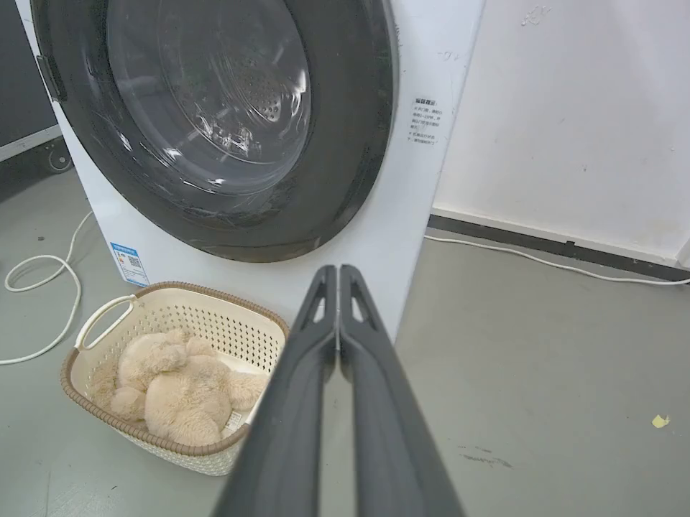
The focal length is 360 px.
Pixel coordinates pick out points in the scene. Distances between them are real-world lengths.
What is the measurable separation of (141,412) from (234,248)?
28.2 cm

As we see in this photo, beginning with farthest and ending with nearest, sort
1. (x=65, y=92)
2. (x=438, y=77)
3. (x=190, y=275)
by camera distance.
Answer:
(x=190, y=275), (x=65, y=92), (x=438, y=77)

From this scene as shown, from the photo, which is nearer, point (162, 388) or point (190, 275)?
point (162, 388)

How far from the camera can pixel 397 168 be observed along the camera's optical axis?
0.423 metres

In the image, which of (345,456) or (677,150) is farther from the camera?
(677,150)

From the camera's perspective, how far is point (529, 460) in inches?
22.99

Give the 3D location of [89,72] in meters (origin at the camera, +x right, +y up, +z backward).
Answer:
(-0.351, 0.257, -0.458)

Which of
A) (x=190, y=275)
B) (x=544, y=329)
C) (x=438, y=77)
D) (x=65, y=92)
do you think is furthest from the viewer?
(x=544, y=329)

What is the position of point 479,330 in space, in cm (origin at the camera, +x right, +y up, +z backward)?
(29.7, -15.9, -79.3)

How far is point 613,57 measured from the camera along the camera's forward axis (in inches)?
28.46

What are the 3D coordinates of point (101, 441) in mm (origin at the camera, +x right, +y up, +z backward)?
(-391, -296, -543)

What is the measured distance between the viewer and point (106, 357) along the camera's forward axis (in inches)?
21.40

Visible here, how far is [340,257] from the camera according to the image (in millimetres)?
529

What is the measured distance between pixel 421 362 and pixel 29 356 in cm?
76.9

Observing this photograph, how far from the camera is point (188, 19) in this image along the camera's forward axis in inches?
17.17

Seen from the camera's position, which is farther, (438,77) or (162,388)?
(162,388)

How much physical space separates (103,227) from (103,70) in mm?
330

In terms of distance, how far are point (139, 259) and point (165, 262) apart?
74 millimetres

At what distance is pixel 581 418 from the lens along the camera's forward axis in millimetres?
645

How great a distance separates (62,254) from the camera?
886mm

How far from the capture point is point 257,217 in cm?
48.9

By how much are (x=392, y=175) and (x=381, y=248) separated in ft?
0.364

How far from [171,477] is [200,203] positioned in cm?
41.5
